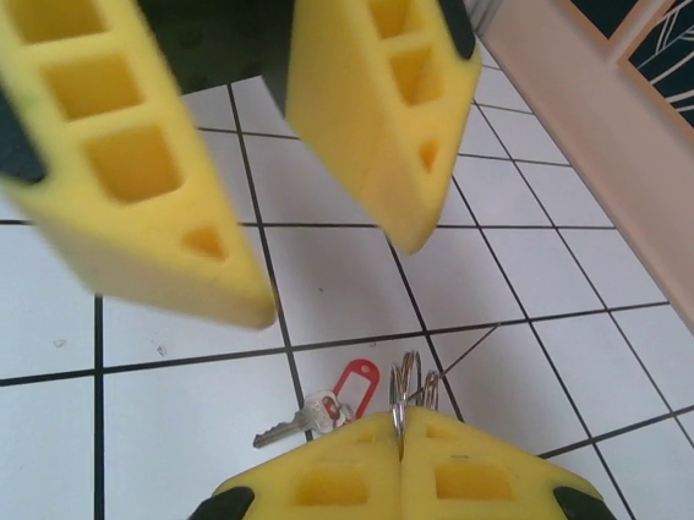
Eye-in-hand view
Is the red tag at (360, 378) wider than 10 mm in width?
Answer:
Yep
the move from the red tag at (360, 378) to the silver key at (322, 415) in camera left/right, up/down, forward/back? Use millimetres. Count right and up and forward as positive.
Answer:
(-20, -15, -27)
